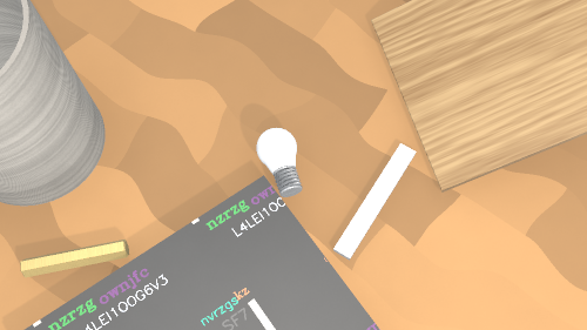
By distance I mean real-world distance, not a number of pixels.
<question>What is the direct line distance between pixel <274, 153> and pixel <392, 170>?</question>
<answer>62 mm.</answer>
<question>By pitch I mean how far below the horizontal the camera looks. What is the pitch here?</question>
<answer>66 deg.</answer>
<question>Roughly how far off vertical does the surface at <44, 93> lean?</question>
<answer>1 deg.</answer>
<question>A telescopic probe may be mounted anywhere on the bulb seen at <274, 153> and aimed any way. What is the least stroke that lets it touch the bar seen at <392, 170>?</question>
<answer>29 mm.</answer>
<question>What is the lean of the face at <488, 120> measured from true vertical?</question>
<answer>69 deg.</answer>
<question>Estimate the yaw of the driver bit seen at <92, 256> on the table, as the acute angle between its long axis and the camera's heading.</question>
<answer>79 deg.</answer>
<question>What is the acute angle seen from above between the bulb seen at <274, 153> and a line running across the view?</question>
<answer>73 deg.</answer>
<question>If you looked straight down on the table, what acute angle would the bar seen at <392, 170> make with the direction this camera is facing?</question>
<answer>34 deg.</answer>
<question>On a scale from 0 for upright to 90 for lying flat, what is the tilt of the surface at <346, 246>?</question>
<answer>89 deg.</answer>
